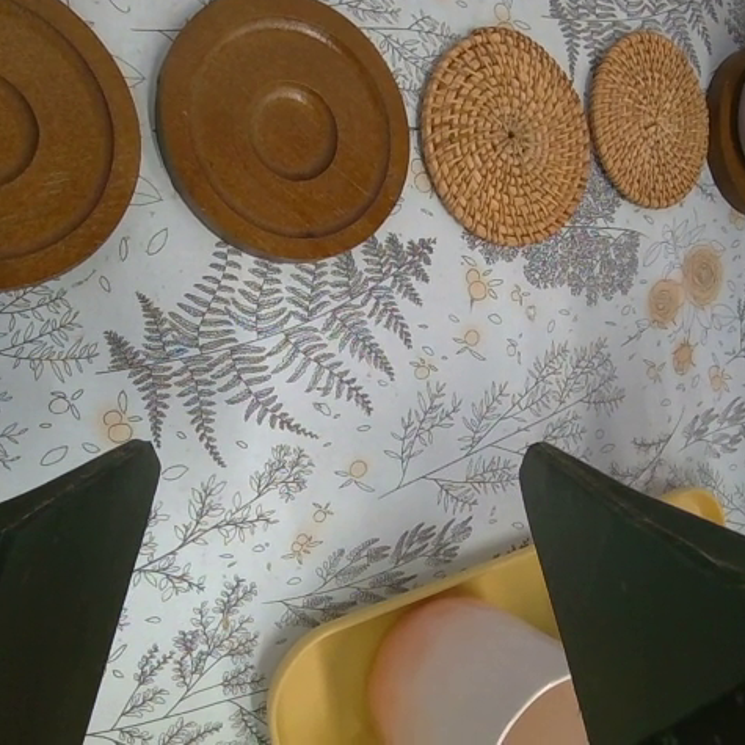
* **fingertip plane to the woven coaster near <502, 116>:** 0.211m
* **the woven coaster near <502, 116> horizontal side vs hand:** right
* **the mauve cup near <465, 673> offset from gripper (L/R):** right: 0.048m
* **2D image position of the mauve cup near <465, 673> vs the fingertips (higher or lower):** lower
